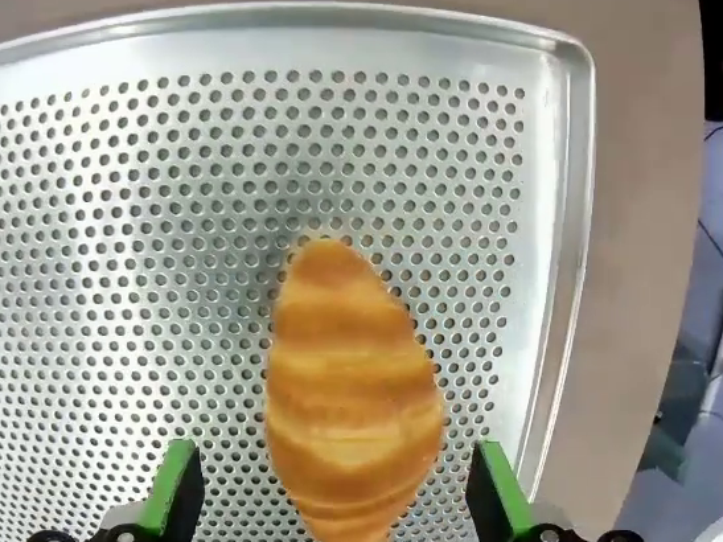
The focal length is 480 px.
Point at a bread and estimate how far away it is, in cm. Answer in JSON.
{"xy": [352, 391], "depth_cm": 15.5}
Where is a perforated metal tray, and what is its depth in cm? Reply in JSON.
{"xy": [69, 255], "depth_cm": 17.4}
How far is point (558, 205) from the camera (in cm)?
18.2
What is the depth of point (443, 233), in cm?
18.3
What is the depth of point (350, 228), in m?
0.180
